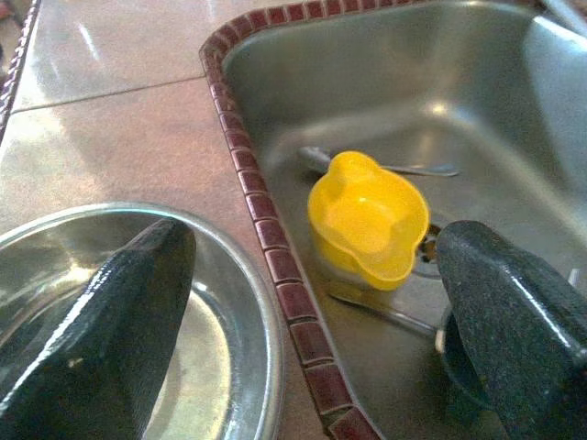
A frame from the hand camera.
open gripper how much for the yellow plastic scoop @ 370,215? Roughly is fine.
0.10 meters
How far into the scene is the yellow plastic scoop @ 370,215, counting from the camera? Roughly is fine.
0.37 meters
